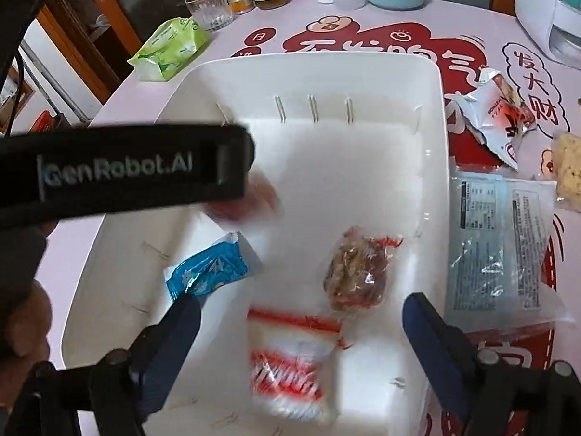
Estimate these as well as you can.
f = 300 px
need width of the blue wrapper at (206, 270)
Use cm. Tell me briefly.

In reality, the blue wrapper at (206, 270) is 3.5 cm wide.

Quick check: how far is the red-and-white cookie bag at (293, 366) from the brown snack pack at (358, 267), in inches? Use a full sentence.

The distance of the red-and-white cookie bag at (293, 366) from the brown snack pack at (358, 267) is about 3.3 in.

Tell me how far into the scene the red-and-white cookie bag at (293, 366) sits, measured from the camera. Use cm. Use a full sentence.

Relative to the camera, the red-and-white cookie bag at (293, 366) sits at a depth of 18.6 cm.

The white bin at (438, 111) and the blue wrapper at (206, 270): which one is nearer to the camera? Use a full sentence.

In the comparison between the white bin at (438, 111) and the blue wrapper at (206, 270), the closer to the camera is the white bin.

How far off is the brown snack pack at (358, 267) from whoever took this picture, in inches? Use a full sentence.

The distance between the lens and the brown snack pack at (358, 267) is 7.9 in.

